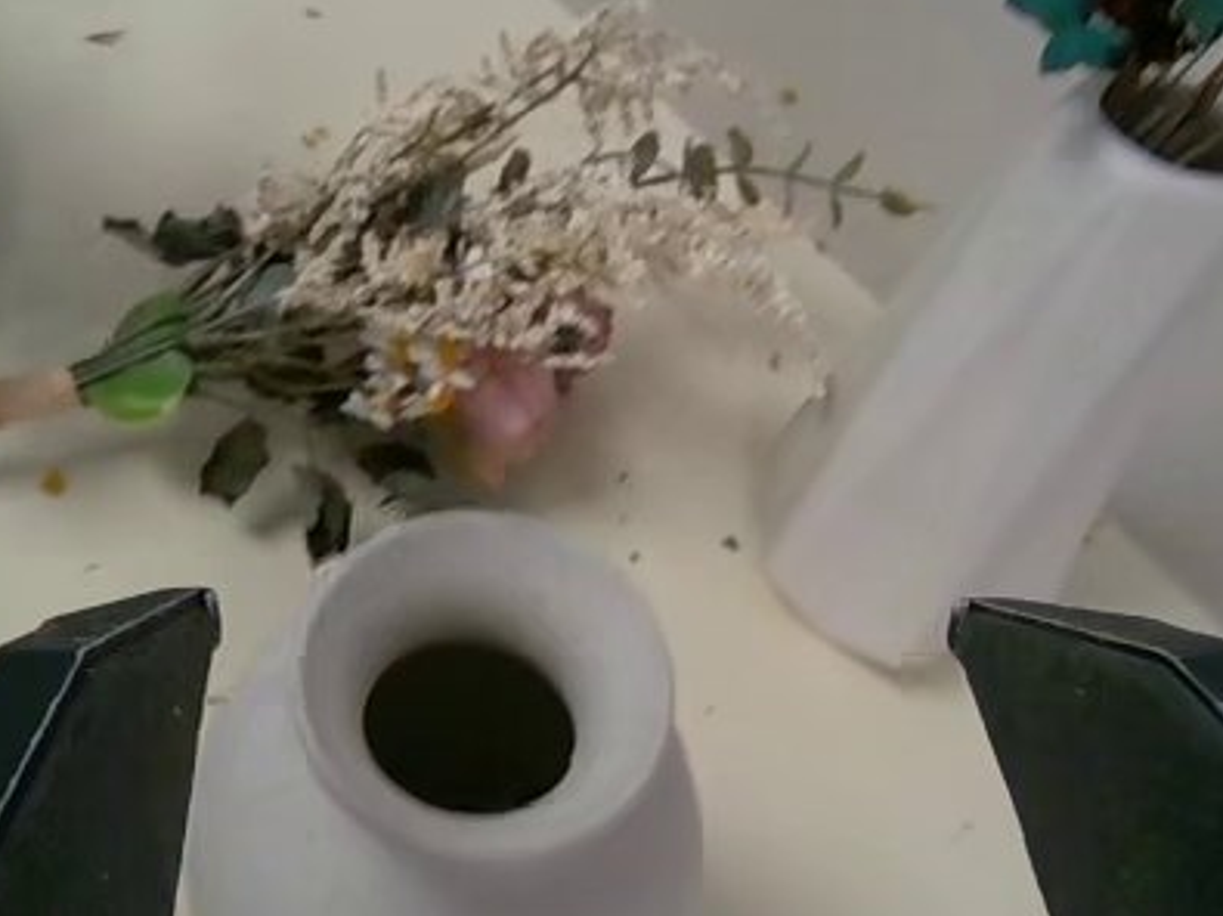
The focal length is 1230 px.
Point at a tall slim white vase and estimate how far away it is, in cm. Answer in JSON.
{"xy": [955, 478], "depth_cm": 29.4}
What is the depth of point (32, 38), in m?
0.43
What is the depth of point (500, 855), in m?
0.15
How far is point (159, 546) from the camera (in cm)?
31.6
